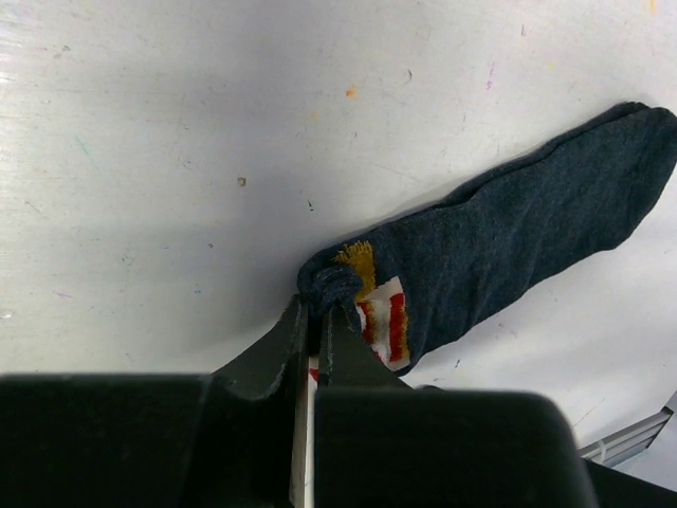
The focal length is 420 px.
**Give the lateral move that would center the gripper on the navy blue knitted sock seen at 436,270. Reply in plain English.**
Around 4.6 cm to the right.

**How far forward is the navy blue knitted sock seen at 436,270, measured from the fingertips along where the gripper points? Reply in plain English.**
2.3 cm more.

